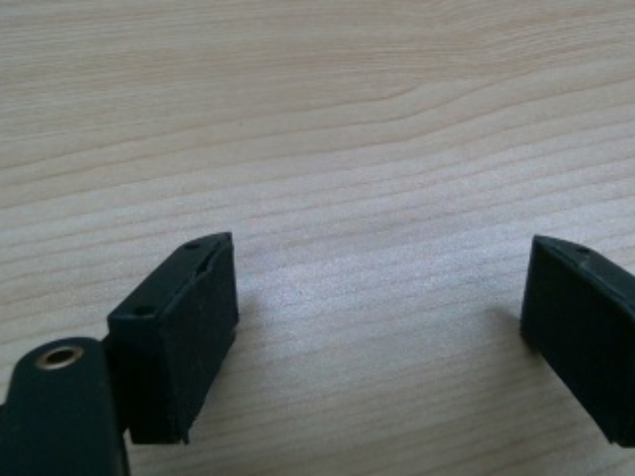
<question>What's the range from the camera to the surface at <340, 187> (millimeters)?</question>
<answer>The camera is separated from the surface at <340, 187> by 125 mm.</answer>
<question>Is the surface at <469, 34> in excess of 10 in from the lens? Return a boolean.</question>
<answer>false</answer>
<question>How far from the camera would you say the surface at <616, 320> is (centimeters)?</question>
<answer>The surface at <616, 320> appears at a camera distance of 6.0 cm.</answer>
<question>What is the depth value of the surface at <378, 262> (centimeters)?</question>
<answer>In camera coordinates, the surface at <378, 262> has a depth of 11.3 cm.</answer>
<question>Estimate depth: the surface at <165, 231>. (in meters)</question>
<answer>The surface at <165, 231> lies at roughly 0.120 m from the camera.</answer>
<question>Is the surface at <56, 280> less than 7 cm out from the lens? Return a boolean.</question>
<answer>false</answer>
